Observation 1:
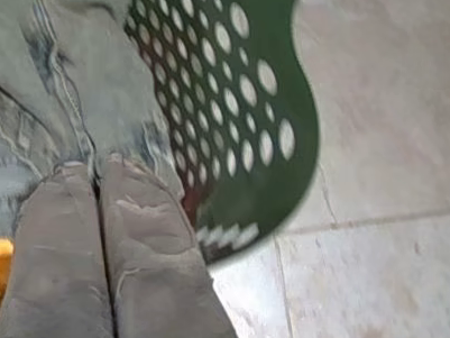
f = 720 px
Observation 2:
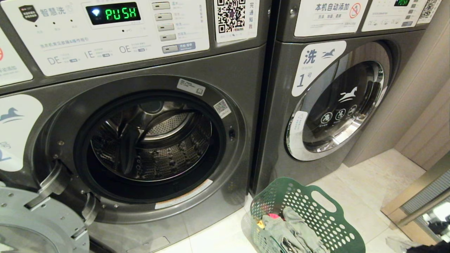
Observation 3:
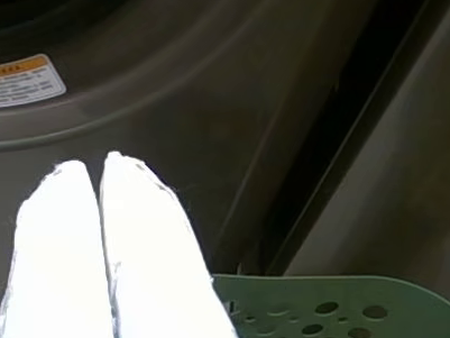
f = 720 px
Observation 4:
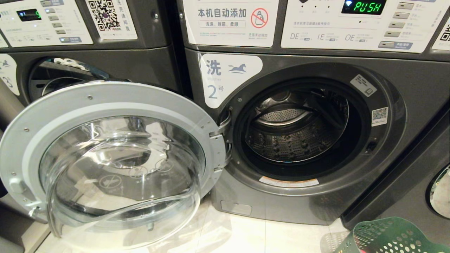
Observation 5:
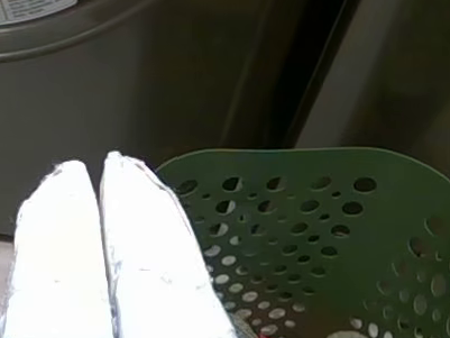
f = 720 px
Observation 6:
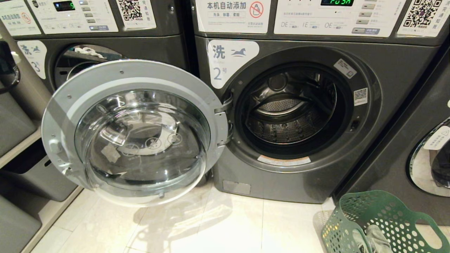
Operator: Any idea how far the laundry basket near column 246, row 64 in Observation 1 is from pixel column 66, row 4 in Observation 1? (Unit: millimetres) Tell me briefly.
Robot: It's about 187 millimeters.
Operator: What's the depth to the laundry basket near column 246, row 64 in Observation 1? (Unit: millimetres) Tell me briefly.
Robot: That's 497 millimeters.
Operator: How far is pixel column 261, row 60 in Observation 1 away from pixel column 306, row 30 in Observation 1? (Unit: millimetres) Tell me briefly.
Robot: I'd say 354 millimeters.
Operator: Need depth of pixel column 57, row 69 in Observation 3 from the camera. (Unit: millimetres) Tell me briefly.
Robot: Roughly 580 millimeters.
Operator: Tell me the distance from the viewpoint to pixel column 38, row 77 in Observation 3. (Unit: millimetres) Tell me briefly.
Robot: About 582 millimeters from the camera.
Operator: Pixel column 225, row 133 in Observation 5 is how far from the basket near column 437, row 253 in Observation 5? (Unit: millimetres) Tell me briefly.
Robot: It comes to 225 millimeters.
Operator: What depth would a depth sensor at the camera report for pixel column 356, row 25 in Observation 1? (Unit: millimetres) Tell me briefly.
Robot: Maybe 834 millimeters.
